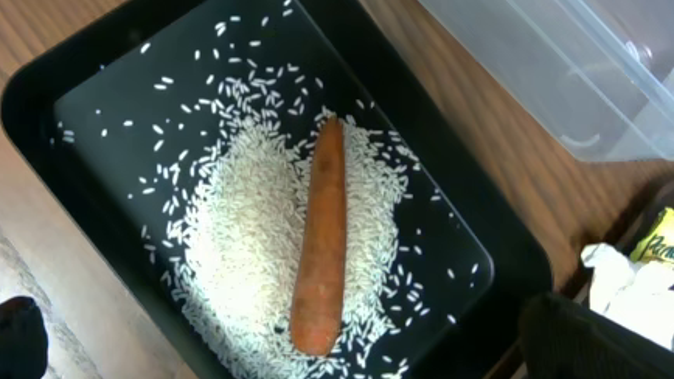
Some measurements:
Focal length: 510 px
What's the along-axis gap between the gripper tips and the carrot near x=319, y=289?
The carrot near x=319, y=289 is 13.3 cm ahead.

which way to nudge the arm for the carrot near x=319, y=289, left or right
The carrot near x=319, y=289? right.

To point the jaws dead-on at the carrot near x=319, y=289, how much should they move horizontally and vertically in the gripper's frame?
Go 2.1 cm right and 11.2 cm down.

